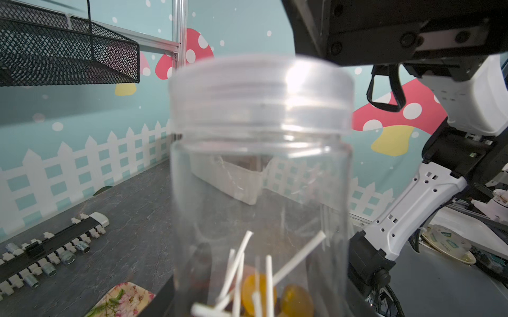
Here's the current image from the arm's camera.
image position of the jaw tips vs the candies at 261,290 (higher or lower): higher
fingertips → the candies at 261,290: 1.9 in
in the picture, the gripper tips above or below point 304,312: above
